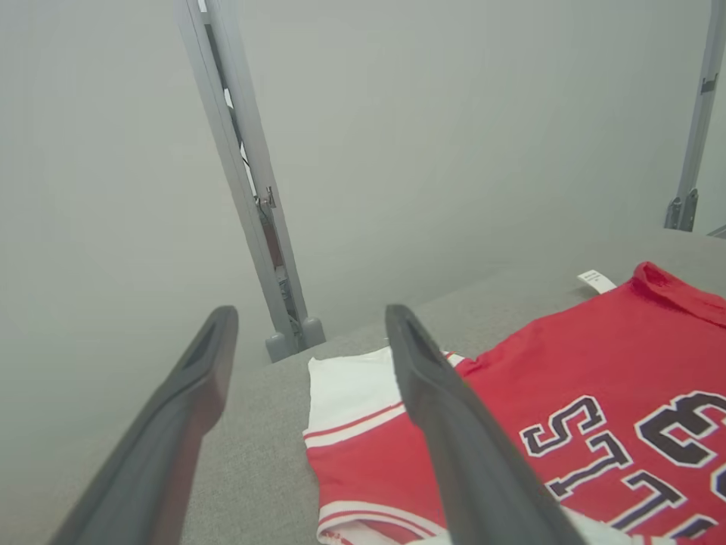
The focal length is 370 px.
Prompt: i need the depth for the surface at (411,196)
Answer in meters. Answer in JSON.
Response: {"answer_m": 0.698}

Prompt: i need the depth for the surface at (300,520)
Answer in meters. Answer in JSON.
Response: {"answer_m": 0.231}

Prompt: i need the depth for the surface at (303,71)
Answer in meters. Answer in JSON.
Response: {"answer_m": 0.550}

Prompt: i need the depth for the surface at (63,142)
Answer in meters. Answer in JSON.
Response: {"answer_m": 0.440}

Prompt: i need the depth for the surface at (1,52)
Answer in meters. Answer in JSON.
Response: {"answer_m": 0.383}

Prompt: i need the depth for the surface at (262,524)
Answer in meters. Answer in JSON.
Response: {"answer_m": 0.232}

